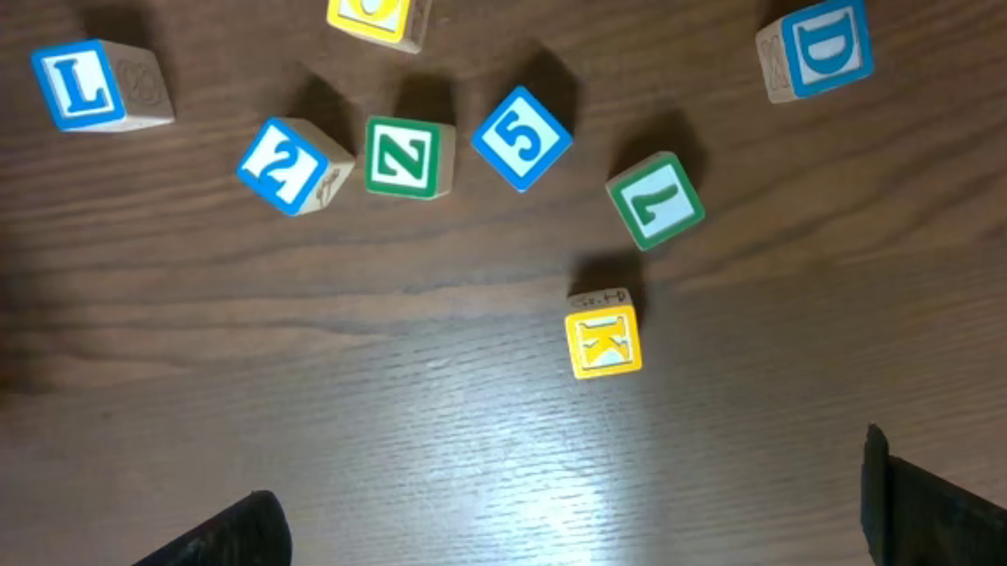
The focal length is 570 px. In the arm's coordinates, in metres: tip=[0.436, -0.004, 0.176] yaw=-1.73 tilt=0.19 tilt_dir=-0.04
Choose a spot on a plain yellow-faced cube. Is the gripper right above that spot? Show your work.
Plain yellow-faced cube: at (603, 334)
Where the gripper would land: (566, 307)
Offset right in the image ≈ 0.016 m
Offset up in the image ≈ -0.010 m
Image right, in the arm's axes = (cos(yaw), sin(yaw)) = (cos(-1.73), sin(-1.73)) = (-0.159, -0.987)
Image up, in the arm's axes = (-sin(yaw), cos(yaw)) = (0.987, -0.159)
Move = offset right × image right + offset up × image up = 0.016 × (-0.159, -0.987) + (-0.010) × (0.987, -0.159) = (-0.012, -0.014) m
Goal = tip + move = (0.436, -0.004) + (-0.012, -0.014) = (0.424, -0.018) m
Distance to move = √((-0.012)² + (-0.014)²) = 0.018 m
Lined up (within 0.02 m)? 0.018 < 0.02, so yes
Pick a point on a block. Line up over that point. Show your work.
Block: at (99, 76)
Where the gripper would land: (566, 307)
Offset right in the image ≈ -0.185 m
Offset up in the image ≈ 0.094 m
Image right, in the arm's axes = (cos(yaw), sin(yaw)) = (cos(-1.73), sin(-1.73)) = (-0.159, -0.987)
Image up, in the arm's axes = (-sin(yaw), cos(yaw)) = (0.987, -0.159)
Move = offset right × image right + offset up × image up = -0.185 × (-0.159, -0.987) + 0.094 × (0.987, -0.159) = (0.122, 0.168) m
Goal = tip + move = (0.436, -0.004) + (0.122, 0.168) = (0.558, 0.164) m
Distance to move = √(0.122² + 0.168²) = 0.208 m
Lined up to begin with (within 0.02 m)? 0.208 ≥ 0.02, so no
